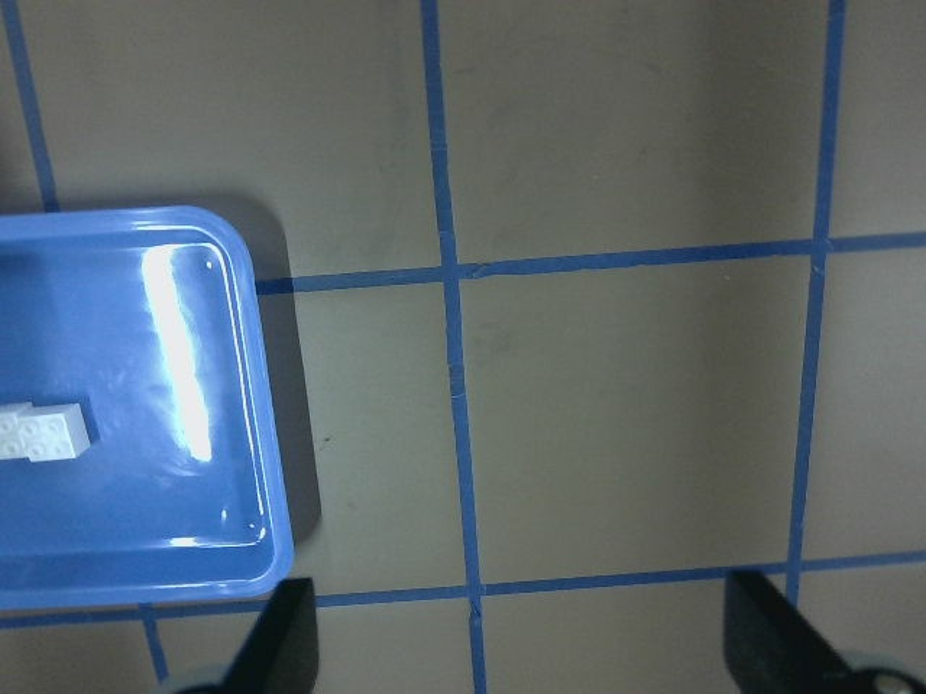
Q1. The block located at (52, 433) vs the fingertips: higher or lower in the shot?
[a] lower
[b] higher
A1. b

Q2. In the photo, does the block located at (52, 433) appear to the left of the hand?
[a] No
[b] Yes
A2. b

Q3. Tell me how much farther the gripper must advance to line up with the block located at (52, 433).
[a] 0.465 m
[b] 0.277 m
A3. b

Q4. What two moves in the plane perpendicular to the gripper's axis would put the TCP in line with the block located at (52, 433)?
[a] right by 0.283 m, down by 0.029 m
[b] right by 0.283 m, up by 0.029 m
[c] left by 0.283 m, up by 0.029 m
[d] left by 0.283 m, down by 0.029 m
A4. d

